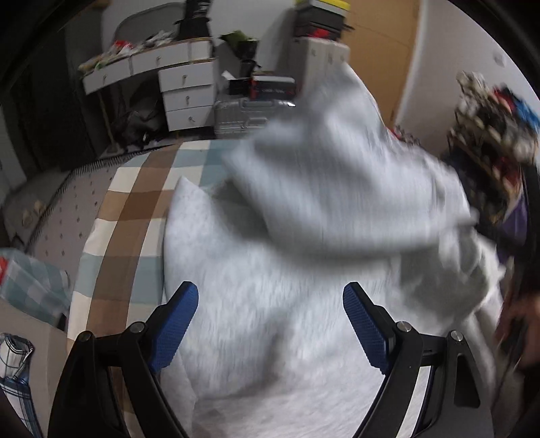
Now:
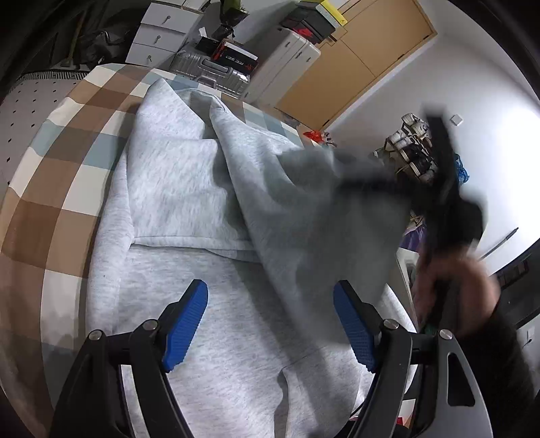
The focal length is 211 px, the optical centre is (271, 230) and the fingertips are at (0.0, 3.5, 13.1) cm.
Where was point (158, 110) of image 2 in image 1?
[189, 222]
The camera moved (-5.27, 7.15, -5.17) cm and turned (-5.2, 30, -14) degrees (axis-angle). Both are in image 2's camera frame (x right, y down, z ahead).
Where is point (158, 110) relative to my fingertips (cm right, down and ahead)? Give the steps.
Match in image 1: (189, 222)
Lens distortion: too large to triangulate
Estimated depth ≈ 20.7 cm
Right of the camera ≈ -14.4 cm
Down from the camera ≈ -15.4 cm
From the fingertips = (right, down, depth) - fingertips = (-14.4, -15.4, 20.7) - (0.0, 3.5, 13.1) = (-14.4, -18.9, 7.6) cm
If I closed now, would that point be between the fingertips? no
